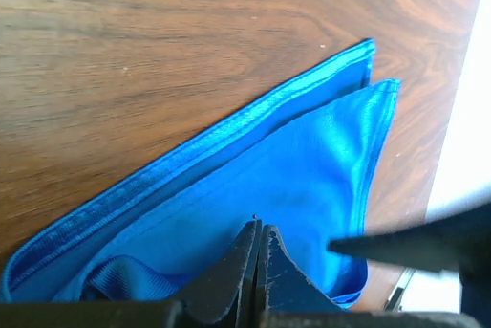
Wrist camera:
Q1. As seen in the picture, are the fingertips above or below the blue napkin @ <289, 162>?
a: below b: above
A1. a

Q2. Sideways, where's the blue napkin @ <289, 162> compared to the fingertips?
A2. 1.2 centimetres right

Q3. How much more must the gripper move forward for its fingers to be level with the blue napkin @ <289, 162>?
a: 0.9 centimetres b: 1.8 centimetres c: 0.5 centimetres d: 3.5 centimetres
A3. d

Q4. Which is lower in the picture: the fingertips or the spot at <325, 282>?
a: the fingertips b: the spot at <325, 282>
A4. b

